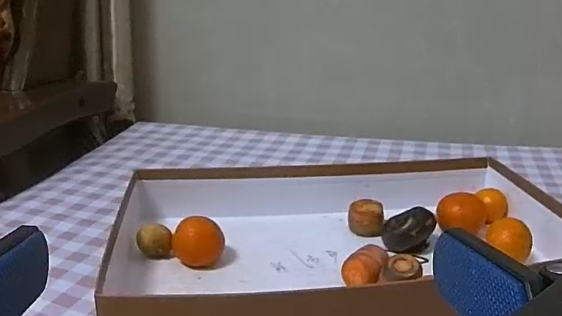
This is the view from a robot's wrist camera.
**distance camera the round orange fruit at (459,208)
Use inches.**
17.0 inches

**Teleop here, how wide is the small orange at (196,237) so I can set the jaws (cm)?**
3.6 centimetres

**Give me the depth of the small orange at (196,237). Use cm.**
39.9 centimetres

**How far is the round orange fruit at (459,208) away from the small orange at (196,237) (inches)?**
8.0 inches

